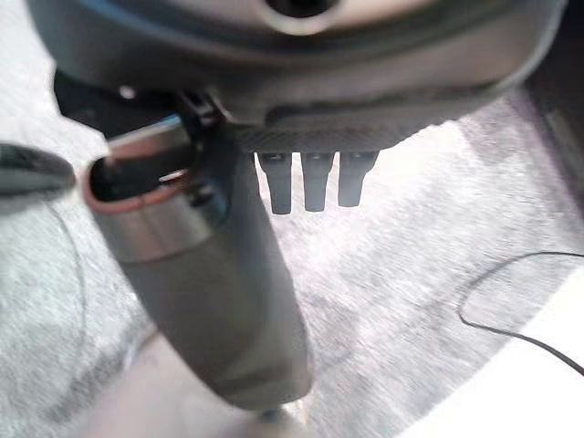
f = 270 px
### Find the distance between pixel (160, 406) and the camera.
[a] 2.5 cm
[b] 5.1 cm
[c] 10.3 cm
c

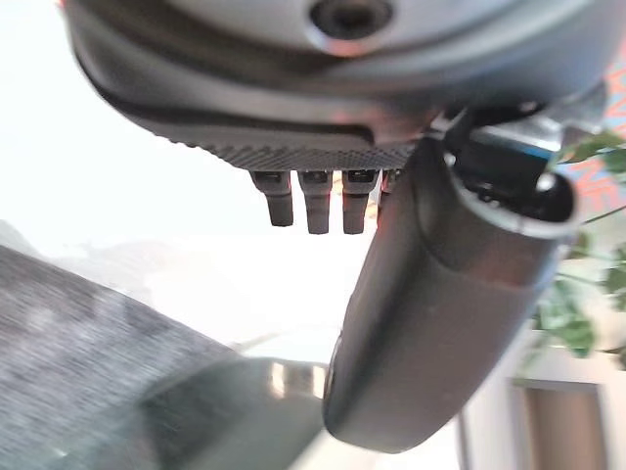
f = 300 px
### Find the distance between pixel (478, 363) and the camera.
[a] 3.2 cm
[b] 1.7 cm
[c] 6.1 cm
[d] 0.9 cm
c

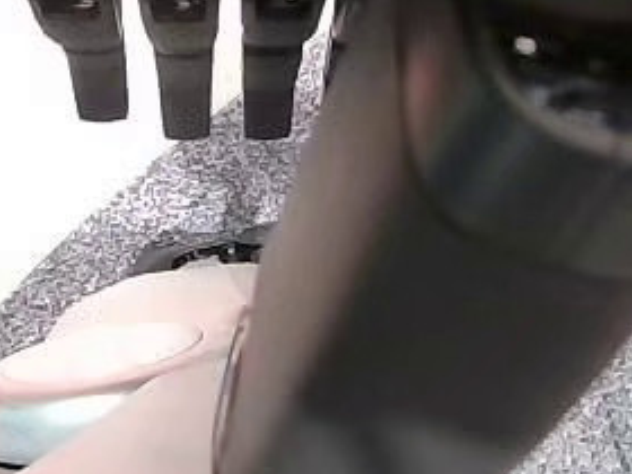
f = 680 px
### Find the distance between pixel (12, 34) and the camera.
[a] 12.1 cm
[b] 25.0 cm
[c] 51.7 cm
c

